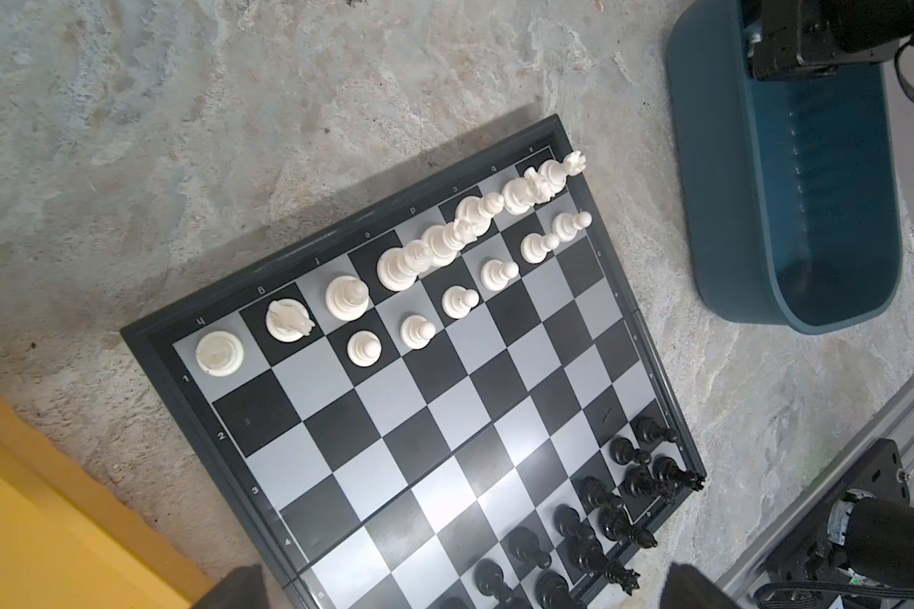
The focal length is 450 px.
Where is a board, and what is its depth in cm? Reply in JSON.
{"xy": [380, 469], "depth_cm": 22.6}
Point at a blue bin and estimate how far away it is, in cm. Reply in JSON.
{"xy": [782, 148], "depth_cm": 39.7}
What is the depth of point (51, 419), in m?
0.19
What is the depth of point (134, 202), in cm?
20.5
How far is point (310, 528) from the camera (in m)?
0.21
